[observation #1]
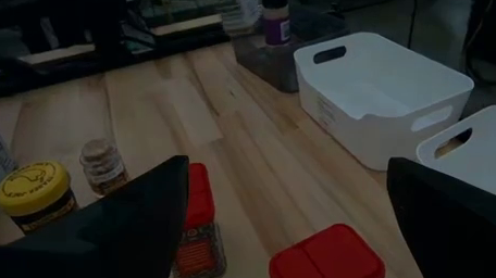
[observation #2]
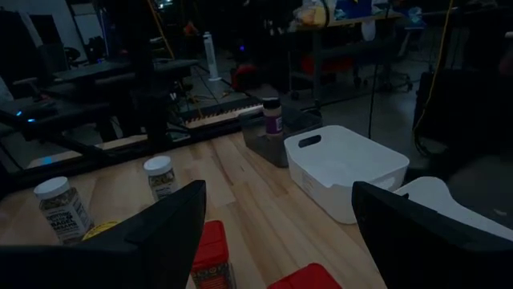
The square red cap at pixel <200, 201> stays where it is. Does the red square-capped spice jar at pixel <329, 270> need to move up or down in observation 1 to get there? Up
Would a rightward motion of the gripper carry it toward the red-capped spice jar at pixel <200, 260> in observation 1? No
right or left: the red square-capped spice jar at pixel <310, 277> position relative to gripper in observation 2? Right
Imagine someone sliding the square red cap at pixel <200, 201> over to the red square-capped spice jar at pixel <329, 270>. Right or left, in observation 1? Right
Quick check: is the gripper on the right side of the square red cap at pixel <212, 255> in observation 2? Yes
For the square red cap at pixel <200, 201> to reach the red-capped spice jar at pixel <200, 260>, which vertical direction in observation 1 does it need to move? Down
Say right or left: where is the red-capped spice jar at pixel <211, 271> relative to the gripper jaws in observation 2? Left
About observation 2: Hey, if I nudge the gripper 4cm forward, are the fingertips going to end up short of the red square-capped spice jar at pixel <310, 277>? Yes
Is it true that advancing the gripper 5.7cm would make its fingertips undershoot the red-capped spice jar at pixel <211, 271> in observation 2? Yes
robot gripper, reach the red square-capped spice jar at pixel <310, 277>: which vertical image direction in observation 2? Down
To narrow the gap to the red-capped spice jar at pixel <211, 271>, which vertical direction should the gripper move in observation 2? Down
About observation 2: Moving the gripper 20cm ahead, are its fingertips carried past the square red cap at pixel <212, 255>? Yes
